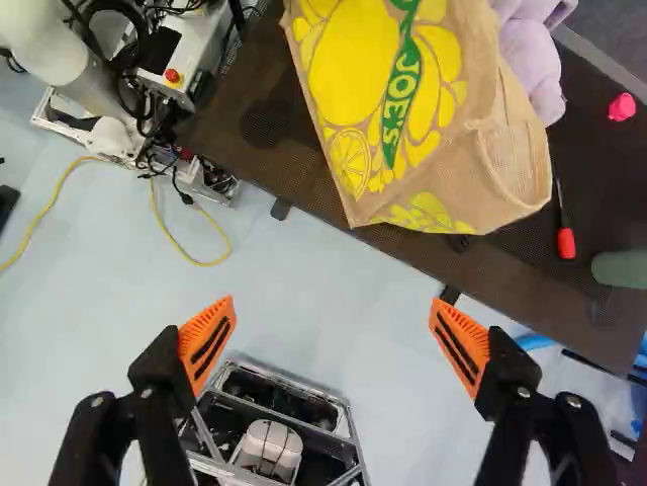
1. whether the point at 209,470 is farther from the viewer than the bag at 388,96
yes
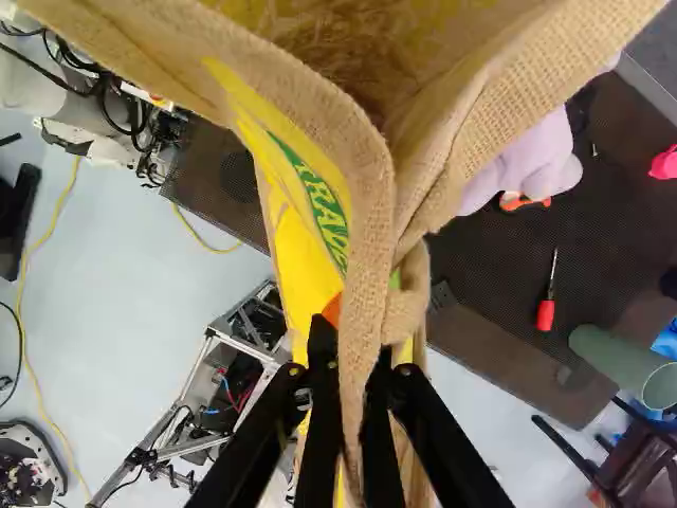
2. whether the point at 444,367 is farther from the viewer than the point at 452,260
yes
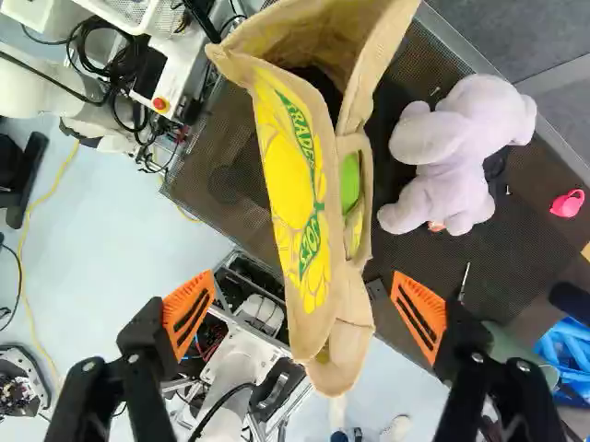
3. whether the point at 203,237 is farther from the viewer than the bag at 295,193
yes
